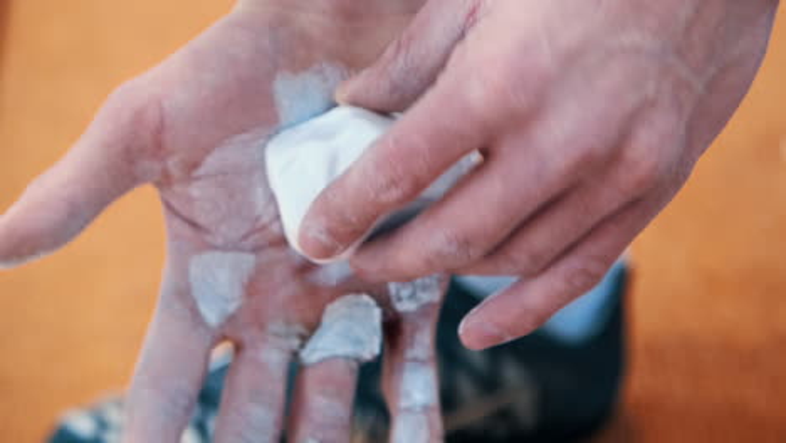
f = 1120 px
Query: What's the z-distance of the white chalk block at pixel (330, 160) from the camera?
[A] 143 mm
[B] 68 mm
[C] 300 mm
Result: C
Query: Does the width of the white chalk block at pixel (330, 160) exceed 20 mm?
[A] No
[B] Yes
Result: B
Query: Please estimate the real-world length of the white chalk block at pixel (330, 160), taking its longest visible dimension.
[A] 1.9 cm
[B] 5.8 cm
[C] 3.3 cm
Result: B
